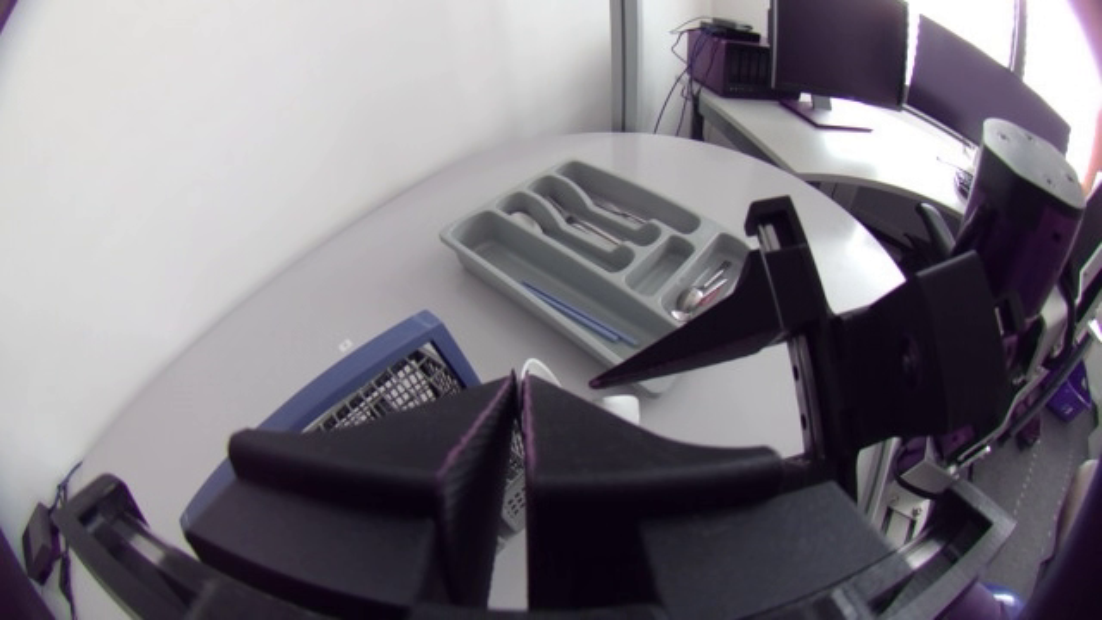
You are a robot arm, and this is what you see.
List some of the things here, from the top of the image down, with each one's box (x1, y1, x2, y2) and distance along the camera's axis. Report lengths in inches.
1. black desktop computer: [687, 26, 799, 100]; 38.0 in
2. white desk: [72, 134, 902, 549]; 23.0 in
3. gray cutlery tray: [439, 162, 749, 367]; 20.5 in
4. metal spoon: [670, 260, 732, 322]; 18.0 in

